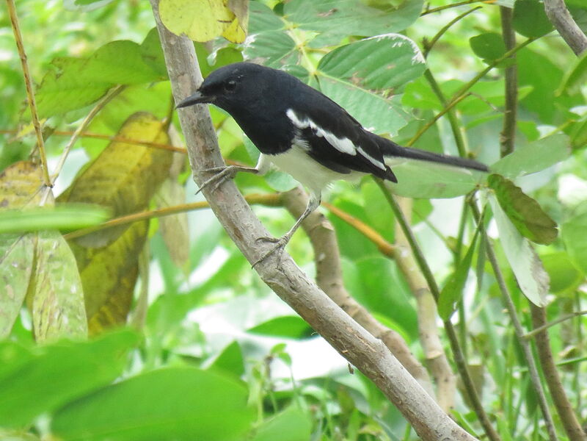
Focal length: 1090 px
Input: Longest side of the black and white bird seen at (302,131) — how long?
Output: about 19.0 cm
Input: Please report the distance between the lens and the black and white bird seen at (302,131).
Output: about 70.6 cm
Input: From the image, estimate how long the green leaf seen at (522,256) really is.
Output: about 6.1 cm
